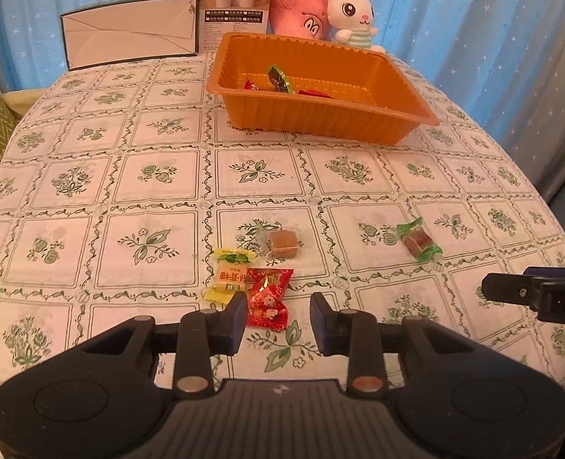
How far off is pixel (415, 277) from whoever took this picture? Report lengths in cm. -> ~24.4 cm.
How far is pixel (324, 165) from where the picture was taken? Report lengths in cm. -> ~32.1 cm.
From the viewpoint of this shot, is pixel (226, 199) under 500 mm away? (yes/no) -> Yes.
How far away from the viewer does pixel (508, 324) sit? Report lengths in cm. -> ~22.0 cm.
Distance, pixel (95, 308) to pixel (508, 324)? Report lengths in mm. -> ~364 mm.
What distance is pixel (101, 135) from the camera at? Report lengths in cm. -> ~31.0 cm.
